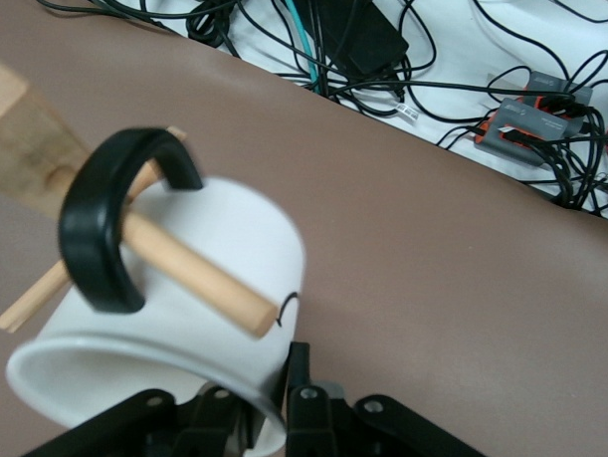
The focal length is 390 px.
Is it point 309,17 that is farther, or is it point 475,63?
point 475,63

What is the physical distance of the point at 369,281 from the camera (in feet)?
1.477

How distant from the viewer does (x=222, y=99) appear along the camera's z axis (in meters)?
0.468

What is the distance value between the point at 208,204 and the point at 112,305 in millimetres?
53

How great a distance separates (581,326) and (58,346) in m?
0.574

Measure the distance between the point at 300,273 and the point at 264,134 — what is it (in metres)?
0.330

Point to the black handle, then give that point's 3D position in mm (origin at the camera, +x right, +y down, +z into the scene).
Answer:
(93, 230), at (-53, 0, 96)

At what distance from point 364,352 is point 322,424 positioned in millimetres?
351

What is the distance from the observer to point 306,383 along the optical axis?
5.03 inches

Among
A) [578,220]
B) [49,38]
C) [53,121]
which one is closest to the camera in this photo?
[53,121]

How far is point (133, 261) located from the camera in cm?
12.4

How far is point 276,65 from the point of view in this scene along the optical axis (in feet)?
1.606

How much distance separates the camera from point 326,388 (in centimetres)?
14.1

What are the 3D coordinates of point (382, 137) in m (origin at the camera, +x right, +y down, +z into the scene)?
(0.100, -0.116, 0.494)

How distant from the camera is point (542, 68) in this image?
22.18 inches

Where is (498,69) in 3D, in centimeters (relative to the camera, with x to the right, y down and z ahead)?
(27.7, -22.8, 55.0)

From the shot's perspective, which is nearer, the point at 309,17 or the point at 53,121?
the point at 53,121

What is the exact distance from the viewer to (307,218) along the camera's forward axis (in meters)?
0.454

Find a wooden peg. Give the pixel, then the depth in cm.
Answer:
(196, 274), 9.9 cm
